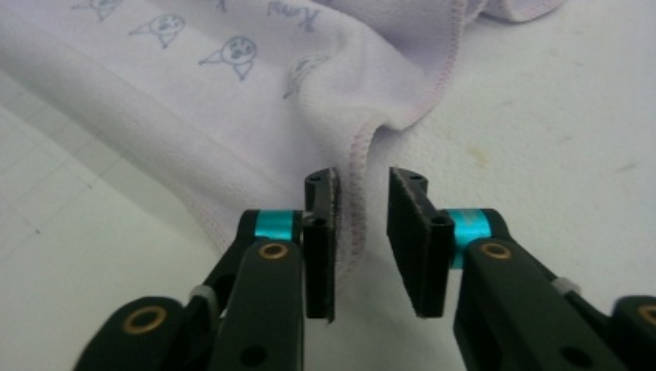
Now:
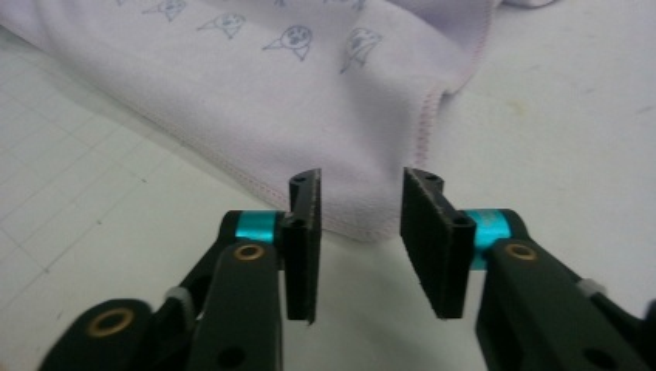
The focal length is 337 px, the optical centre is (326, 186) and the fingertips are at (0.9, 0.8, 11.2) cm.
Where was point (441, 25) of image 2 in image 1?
[403, 45]
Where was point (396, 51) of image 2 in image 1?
[341, 77]
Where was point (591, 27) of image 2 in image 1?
[581, 51]
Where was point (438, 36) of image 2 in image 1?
[398, 58]
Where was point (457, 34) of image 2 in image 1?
[420, 57]
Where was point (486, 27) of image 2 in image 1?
[453, 51]
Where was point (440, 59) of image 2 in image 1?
[393, 88]
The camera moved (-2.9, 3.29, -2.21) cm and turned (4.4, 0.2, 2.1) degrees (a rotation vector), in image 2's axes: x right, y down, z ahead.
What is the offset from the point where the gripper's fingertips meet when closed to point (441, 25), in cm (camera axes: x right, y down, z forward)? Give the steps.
In image 1: (403, 45)
Lens distortion: small
Without the rotation = (403, 45) rotated by (-4.4, -0.2, -2.1) degrees = (395, 72)
Disparity in y = 72 − 25 = 47 px
Pixels from centre = 72 − 186 = -114 px
Depth = (focal length × move down − pixels from centre × move ahead) ÷ disparity = (337 × 3.29 − (-114) × (-2.21)) ÷ 47 = (1108.73 − 251.94) ÷ 47 = 856.79 ÷ 47 = 18.2 cm
Right of the camera = (x − centre x) × depth ÷ focal length = (441 − 326) × 18.2 ÷ 337 = 6.2 cm
Down from the camera = (y − centre y) × depth ÷ focal length = (25 − 186) × 18.2 ÷ 337 = -8.7 cm
From the fingertips = (right, down, depth) − fingertips = (6.2, -8.7, 18.2) − (0.9, 0.8, 11.2) = (5.3, -9.5, 7.0) cm
If I closed now, would that point be between the fingertips? no
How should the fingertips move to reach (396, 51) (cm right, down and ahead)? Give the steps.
In image 1: (341, 77)
Lens distortion: small
Without the rotation = (341, 77) rotated by (-4.4, -0.2, -2.1) degrees = (336, 105)
Disparity in x = 336 − 396 = -60 px
Pixels from centre = 336 − 326 = 10 px
Depth = (focal length × move right − pixels from centre × move ahead) ÷ disparity = (337 × (-2.9) − 10 × (-2.21)) ÷ (-60) = (-977.3 − (-22.1)) ÷ (-60) = -955.2 ÷ (-60) = 15.9 cm
Right of the camera = (x − centre x) × depth ÷ focal length = (396 − 326) × 15.9 ÷ 337 = 3.3 cm
Down from the camera = (y − centre y) × depth ÷ focal length = (51 − 186) × 15.9 ÷ 337 = -6.4 cm
From the fingertips = (right, down, depth) − fingertips = (3.3, -6.4, 15.9) − (0.9, 0.8, 11.2) = (2.4, -7.2, 4.7) cm
If I closed now, would that point be between the fingertips? no
